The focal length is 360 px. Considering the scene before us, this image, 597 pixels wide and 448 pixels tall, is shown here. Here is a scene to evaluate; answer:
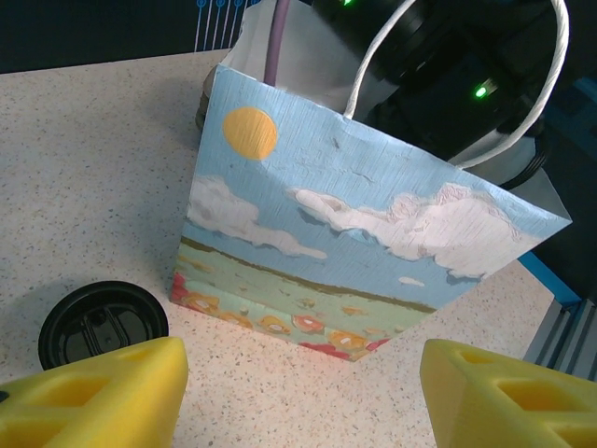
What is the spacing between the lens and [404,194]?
198 mm

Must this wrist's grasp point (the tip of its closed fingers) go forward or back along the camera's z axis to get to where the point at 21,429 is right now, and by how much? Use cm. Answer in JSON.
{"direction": "back", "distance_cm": 3.5}

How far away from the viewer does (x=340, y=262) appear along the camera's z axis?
252 mm

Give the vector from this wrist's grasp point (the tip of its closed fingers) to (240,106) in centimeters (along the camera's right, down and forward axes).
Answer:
(-3.0, -9.1, 8.3)

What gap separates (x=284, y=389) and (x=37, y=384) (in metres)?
0.32

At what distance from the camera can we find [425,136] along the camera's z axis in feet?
0.69

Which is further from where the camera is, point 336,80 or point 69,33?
point 69,33

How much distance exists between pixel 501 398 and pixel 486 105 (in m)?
0.17

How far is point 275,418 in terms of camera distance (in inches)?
13.27

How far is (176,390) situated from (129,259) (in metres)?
0.33

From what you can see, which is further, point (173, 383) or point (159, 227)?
point (159, 227)

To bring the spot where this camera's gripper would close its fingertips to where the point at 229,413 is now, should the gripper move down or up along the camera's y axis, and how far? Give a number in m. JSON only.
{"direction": "down", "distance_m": 0.138}

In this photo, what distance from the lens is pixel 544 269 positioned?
0.64 meters

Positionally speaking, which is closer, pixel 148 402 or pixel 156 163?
pixel 148 402

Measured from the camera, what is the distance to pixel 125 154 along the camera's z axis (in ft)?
1.50

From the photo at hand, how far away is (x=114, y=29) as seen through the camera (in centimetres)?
51.6

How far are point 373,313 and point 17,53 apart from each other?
53.5 centimetres

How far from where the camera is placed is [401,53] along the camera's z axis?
193 millimetres

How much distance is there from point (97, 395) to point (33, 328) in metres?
0.32

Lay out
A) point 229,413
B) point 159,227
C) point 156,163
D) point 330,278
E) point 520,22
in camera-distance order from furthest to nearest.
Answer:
point 156,163, point 159,227, point 229,413, point 330,278, point 520,22

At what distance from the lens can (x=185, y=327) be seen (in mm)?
358

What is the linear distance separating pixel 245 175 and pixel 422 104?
108mm

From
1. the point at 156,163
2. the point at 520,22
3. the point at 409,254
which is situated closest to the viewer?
the point at 520,22

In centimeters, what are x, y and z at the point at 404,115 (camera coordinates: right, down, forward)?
(6.3, -6.5, 21.7)

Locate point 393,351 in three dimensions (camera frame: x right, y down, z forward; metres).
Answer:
(0.111, 0.149, 0.422)

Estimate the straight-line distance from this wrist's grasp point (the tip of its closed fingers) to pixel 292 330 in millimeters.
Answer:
277

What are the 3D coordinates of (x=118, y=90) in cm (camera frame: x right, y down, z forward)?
(-25.9, -19.1, 51.6)
